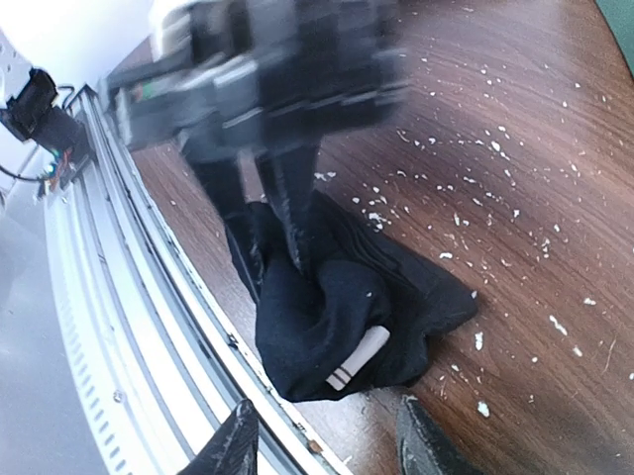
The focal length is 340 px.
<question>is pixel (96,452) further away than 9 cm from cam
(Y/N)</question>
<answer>Y.</answer>
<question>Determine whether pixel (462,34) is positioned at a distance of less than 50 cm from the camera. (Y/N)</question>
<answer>Y.</answer>
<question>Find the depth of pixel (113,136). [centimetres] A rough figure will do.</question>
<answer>36 cm.</answer>
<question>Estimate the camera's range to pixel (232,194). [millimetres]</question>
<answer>120 mm.</answer>
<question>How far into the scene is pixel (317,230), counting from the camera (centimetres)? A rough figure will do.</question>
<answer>18 cm.</answer>
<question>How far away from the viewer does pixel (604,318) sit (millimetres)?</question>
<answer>120 mm.</answer>
